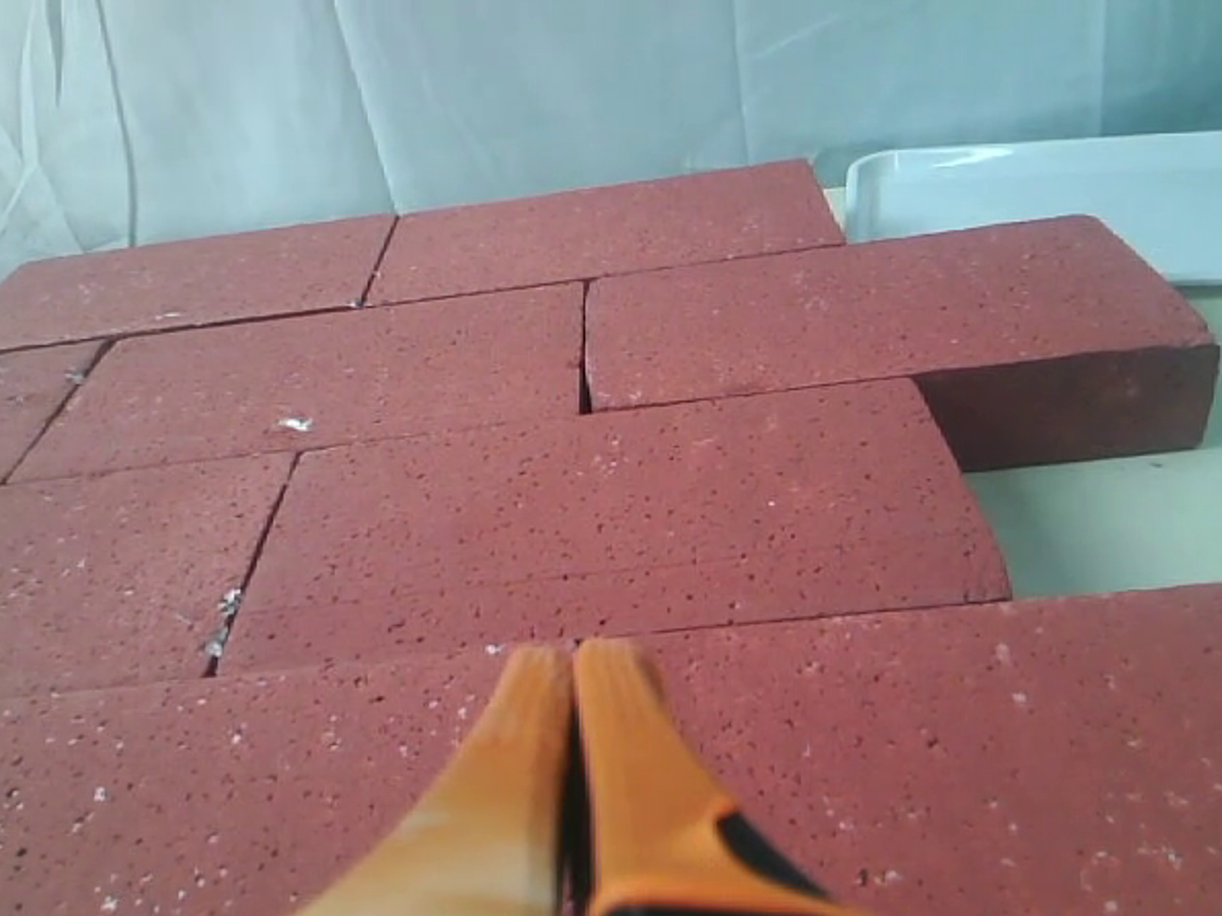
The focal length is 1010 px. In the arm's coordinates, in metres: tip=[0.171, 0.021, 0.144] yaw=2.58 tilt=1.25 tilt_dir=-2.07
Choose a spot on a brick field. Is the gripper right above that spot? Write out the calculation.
Brick field: pixel (606, 516)
Going straight down, the gripper lands: below the picture
Gap right in the picture ~ -0.011 m
Gap up in the picture ~ 0.176 m
Picture right, in the arm's axes = (cos(yaw), sin(yaw)) = (cos(2.58), sin(2.58)) = (-0.846, 0.533)
Picture up, in the arm's axes = (-sin(yaw), cos(yaw)) = (-0.533, -0.846)
Move = gap right * picture right + gap up * picture up = -0.011 * (-0.846, 0.533) + 0.176 * (-0.533, -0.846) = (-0.085, -0.155) m
New position = tip + move = (0.171, 0.021) + (-0.085, -0.155) = (0.086, -0.134) m
Distance to move = sqrt((-0.085)**2 + (-0.155)**2) = 0.177 m
Lined up (within 0.02 m)? 0.177 >= 0.02, so no
